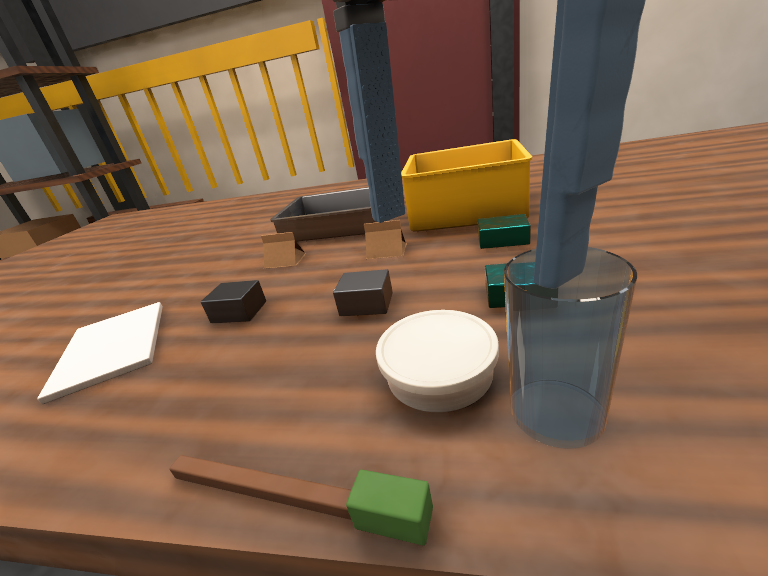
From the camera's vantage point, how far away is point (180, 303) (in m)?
0.560

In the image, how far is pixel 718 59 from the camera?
7.027 ft

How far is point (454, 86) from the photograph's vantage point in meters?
2.269

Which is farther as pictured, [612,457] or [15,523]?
[15,523]

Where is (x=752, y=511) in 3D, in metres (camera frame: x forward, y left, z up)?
(0.199, -0.199, -0.121)

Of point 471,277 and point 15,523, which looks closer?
point 15,523

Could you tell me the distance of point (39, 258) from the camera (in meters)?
0.951

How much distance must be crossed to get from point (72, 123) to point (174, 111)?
832 mm

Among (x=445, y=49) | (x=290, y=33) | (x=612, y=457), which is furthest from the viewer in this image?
(x=445, y=49)

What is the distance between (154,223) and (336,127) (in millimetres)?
1898

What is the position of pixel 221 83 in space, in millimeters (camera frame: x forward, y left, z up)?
(2650, 1166, 1467)

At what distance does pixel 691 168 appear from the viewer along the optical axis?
69.0cm

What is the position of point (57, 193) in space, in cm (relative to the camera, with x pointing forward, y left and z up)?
(311.8, 275.6, 79.8)

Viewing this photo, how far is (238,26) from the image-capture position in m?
2.454

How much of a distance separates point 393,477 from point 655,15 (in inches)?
115.32

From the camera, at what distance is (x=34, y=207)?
2.944 meters

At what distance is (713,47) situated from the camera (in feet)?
6.952

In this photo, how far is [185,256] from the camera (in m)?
0.756

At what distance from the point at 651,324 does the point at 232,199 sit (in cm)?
116.2

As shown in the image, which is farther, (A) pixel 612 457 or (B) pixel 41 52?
(B) pixel 41 52

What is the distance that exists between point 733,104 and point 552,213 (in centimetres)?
311.4

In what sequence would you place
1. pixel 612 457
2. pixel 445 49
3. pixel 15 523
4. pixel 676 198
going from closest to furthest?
pixel 612 457
pixel 15 523
pixel 676 198
pixel 445 49

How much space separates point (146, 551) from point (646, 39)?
9.895 ft
